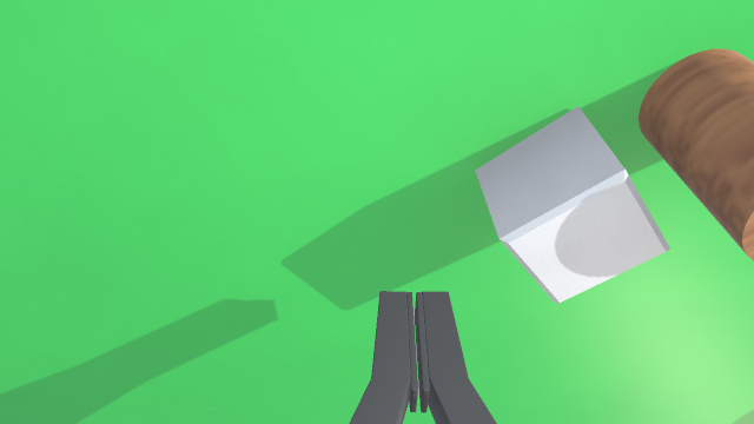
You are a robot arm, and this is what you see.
Which one's nearer to the gripper jaws — the block at 569,209 or the cylinder at 708,133?
The block
how far ahead along the gripper direction is the point at 550,358
A rough figure will do.
3 centimeters
Give the lateral move that would center the gripper on the point at 550,358. A rough figure will do.
Right by 6 centimeters
What's the sideways correction so the jaws line up with the point at 247,65? A rough figure will do.
Left by 4 centimeters
Is the separation between the point at 80,329 and the tool tip below 19 centimeters? Write 1 for yes and 0 for no.
1
